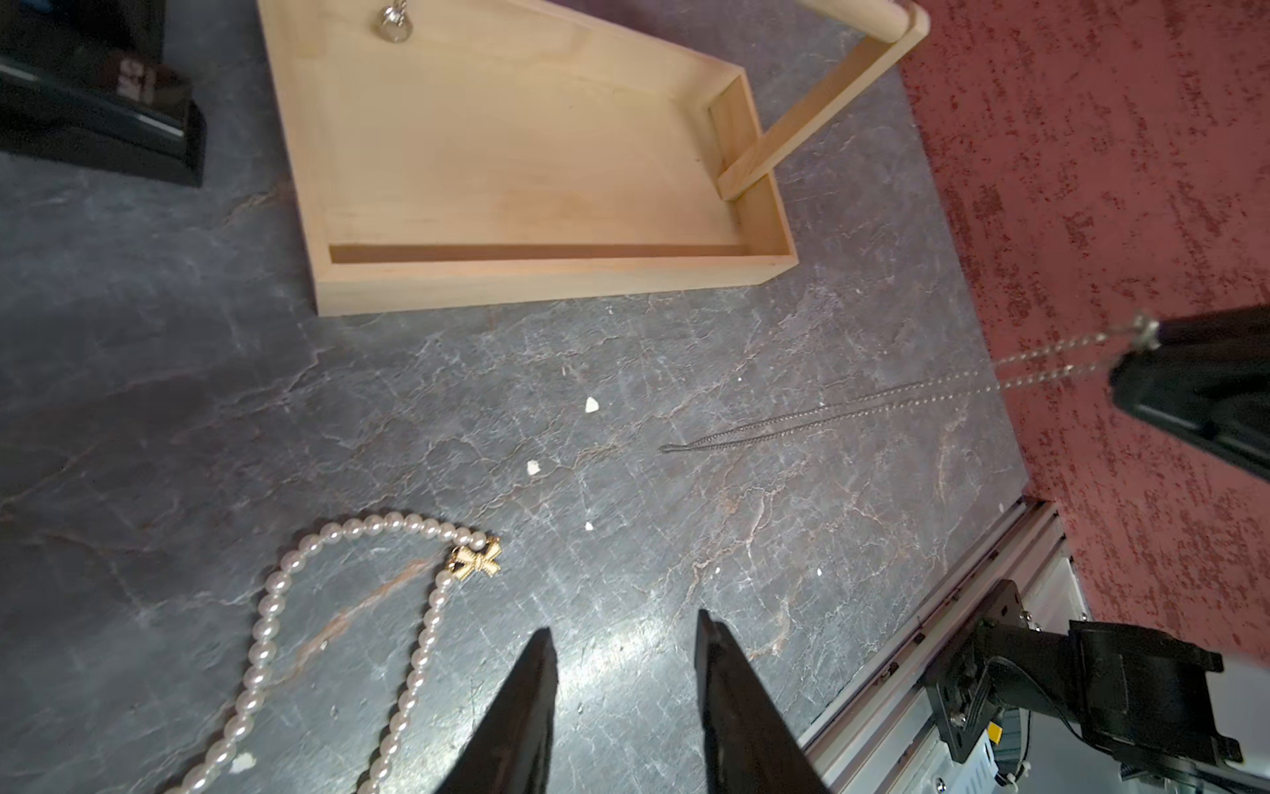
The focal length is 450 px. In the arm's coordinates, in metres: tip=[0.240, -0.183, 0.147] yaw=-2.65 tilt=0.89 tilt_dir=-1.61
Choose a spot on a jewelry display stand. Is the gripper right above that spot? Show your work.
Jewelry display stand: at (531, 153)
Spot straight below the gripper: (472, 582)
Offset right in the picture ~ 0.013 m
Offset up in the picture ~ 0.225 m
Picture right, in the arm's axes = (cos(yaw), sin(yaw)) = (cos(-2.65), sin(-2.65)) = (-0.882, -0.472)
Picture up, in the arm's axes = (-sin(yaw), cos(yaw)) = (0.472, -0.882)
Move = offset right * picture right + offset up * picture up = 0.013 * (-0.882, -0.472) + 0.225 * (0.472, -0.882) = (0.095, -0.205) m
Target = tip + move = (0.240, -0.183) + (0.095, -0.205) = (0.335, -0.388) m
Length of the move = sqrt(0.095**2 + (-0.205)**2) = 0.226 m
Lined up (within 0.02 m)? 0.226 >= 0.02, so no
